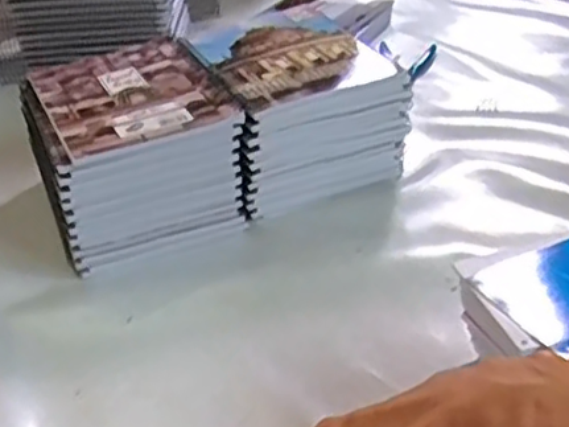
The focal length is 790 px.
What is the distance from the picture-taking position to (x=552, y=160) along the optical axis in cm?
75.7

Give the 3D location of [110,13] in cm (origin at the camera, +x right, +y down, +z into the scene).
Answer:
(-21.7, -24.9, 97.6)

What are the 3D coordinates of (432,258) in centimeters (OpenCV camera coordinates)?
(12.1, 3.7, 65.8)

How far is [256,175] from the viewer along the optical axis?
694 millimetres

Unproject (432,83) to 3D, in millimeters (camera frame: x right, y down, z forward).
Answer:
(180, -158, 975)

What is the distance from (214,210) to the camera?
69.3cm

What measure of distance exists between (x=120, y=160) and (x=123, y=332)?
13.7 centimetres

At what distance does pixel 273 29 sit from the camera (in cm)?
81.0

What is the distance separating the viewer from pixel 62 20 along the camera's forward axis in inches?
38.85

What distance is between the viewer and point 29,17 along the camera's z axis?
3.231ft

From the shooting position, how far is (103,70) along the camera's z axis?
75.8 cm

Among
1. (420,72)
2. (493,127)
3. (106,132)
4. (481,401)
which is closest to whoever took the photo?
(481,401)

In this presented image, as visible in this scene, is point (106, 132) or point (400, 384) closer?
point (400, 384)

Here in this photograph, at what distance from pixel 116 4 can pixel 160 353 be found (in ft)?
1.74

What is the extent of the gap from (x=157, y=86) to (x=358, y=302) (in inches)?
10.50

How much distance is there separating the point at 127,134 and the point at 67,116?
69 millimetres

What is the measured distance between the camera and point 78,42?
100.9 centimetres

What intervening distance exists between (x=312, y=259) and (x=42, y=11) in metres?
0.54

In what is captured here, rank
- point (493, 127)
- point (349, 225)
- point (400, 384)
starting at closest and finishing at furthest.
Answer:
1. point (400, 384)
2. point (349, 225)
3. point (493, 127)

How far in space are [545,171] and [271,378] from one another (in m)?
0.36

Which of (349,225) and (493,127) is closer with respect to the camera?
(349,225)

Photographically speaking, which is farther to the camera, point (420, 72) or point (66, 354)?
point (420, 72)

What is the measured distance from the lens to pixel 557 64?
3.235 feet
